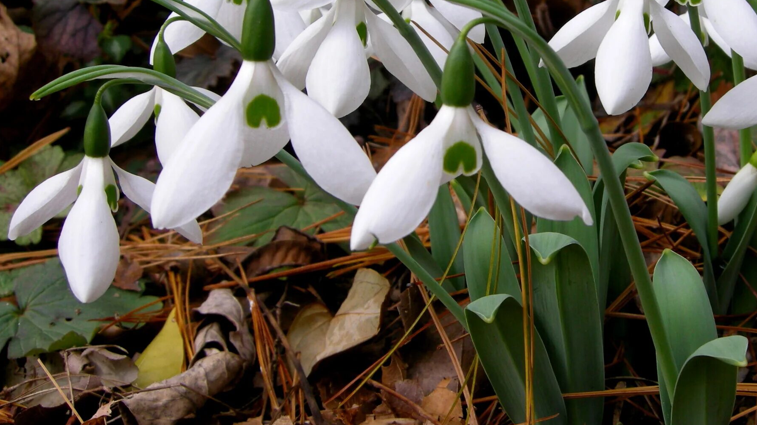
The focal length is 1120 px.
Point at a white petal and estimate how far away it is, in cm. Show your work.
Pixel: (203, 161)
Edge pixels: (164, 227), (250, 76)
Apparent span = √((250 − 164)² + (227 − 76)²) = 174 px
Physical span ≈ 2.8 cm
Depth = focal length × physical span / apparent span = 1120 × 2.8 / 174 = 18.0 cm
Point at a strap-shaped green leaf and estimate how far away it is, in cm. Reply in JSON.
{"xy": [570, 324], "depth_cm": 23.7}
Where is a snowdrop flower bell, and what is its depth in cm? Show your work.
Pixel: (457, 159)
Edge pixels: (365, 194), (542, 152)
Apparent span = √((542 − 365)² + (194 − 152)²) = 182 px
Physical span ≈ 2.9 cm
Depth = focal length × physical span / apparent span = 1120 × 2.9 / 182 = 17.8 cm
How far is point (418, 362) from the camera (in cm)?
29.7
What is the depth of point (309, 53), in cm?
21.6
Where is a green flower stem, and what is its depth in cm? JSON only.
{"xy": [597, 150], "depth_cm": 19.1}
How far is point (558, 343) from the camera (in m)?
0.245
